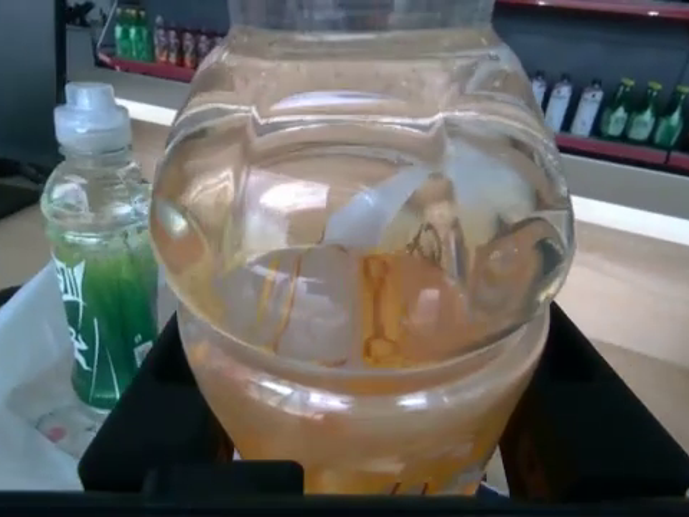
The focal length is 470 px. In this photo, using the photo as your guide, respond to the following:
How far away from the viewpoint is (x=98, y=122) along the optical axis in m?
0.243

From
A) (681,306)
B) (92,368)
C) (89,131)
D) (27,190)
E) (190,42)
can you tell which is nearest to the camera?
(89,131)

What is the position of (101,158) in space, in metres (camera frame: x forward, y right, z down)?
(0.249, -0.133, -0.054)

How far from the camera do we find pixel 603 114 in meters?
1.623

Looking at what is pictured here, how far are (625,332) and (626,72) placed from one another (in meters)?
1.478

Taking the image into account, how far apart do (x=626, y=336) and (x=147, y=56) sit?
1868mm

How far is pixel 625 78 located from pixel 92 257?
6.066 feet

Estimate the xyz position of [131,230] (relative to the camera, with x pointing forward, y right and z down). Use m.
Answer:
(0.265, -0.124, -0.016)

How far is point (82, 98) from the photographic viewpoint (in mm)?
238

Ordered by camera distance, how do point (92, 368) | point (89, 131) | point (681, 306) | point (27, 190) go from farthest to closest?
point (27, 190), point (681, 306), point (92, 368), point (89, 131)

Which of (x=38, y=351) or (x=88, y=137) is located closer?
(x=88, y=137)

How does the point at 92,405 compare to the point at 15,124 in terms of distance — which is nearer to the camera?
the point at 92,405

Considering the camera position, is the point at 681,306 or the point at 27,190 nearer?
the point at 681,306

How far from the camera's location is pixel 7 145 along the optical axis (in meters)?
0.507

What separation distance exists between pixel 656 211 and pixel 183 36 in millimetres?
1834

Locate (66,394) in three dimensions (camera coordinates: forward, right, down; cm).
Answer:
(33.4, -20.4, 10.0)

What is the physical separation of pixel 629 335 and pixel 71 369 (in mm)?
520

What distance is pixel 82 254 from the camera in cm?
25.8

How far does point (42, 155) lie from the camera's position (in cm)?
50.0

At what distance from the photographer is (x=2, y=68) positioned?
0.481 metres

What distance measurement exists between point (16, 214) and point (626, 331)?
74.2 cm

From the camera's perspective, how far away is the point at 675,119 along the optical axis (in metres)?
1.506

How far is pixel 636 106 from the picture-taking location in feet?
5.275
